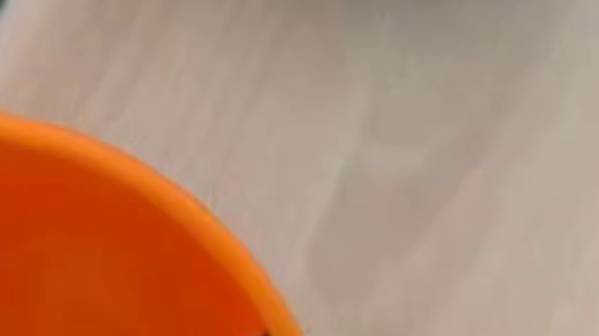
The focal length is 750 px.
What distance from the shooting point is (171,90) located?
0.19 meters

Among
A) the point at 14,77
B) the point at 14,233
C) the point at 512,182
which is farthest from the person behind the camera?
the point at 512,182

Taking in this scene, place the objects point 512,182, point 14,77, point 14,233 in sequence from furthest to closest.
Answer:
point 512,182, point 14,77, point 14,233

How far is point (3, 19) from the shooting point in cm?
18.5

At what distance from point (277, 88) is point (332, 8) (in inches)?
1.03

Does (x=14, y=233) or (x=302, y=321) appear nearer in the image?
(x=14, y=233)

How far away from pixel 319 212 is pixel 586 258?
7.3 cm

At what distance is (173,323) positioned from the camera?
12.7 centimetres

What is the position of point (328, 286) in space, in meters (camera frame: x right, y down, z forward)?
(0.007, 0.030, 0.189)

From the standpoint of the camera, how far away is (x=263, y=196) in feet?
0.62

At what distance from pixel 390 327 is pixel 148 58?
92mm

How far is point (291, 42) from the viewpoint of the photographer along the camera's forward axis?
19.6cm

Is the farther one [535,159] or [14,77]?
[535,159]

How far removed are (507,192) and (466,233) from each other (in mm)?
16

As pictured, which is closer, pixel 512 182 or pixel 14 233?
pixel 14 233

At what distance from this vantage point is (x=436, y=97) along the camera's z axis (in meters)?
0.20

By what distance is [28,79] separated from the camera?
0.604ft

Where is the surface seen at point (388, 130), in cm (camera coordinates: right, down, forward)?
(2.2, -0.9, 19.8)

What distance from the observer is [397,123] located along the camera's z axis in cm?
19.9

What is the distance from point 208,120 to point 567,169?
0.10 meters

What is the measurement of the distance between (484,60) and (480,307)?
6.5 cm

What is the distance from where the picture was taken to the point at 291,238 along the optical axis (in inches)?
7.43

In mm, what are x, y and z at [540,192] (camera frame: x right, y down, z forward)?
(63, 7, 205)
